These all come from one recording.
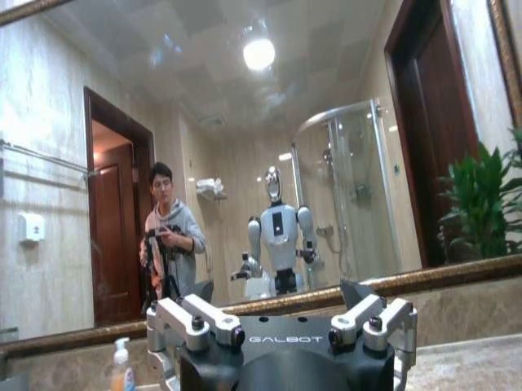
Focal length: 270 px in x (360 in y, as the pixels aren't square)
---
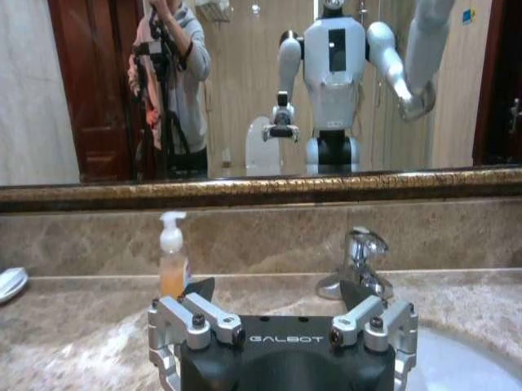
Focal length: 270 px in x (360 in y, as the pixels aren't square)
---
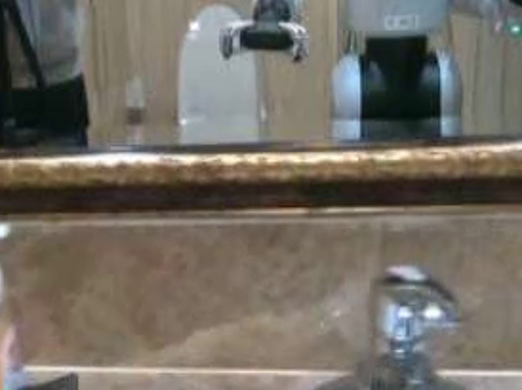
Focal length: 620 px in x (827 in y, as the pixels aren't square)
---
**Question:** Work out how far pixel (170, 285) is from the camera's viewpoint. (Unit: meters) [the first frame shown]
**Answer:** It's about 1.66 meters away.

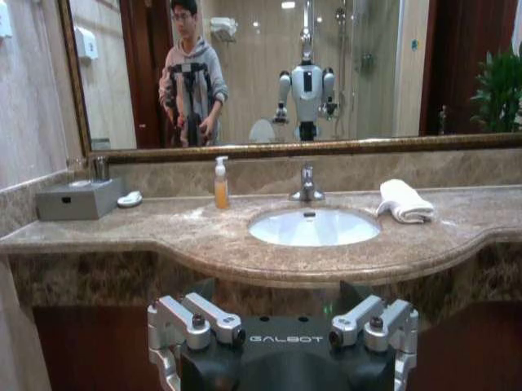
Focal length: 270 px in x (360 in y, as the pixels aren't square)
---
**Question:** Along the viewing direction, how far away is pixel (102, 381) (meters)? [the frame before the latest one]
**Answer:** Its depth is about 0.53 meters.

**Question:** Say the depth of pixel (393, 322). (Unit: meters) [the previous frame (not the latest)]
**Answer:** The depth is 0.43 meters.

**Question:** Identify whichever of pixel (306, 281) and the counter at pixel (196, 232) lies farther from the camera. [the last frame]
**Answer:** That would be the counter at pixel (196, 232).

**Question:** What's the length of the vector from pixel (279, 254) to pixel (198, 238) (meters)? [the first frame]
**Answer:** It comes to 0.61 meters.

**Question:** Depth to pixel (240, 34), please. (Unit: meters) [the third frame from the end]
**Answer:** About 2.38 meters.

